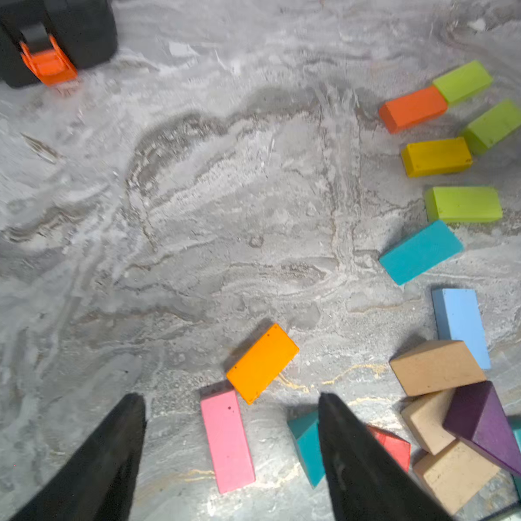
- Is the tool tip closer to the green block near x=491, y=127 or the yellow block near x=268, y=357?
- The yellow block
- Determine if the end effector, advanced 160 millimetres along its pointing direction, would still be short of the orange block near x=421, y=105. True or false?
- True
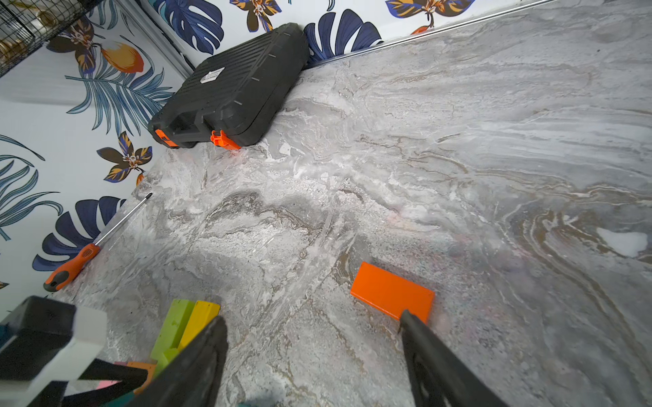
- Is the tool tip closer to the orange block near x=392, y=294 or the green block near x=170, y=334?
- The orange block
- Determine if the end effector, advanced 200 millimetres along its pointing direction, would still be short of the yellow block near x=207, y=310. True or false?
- False
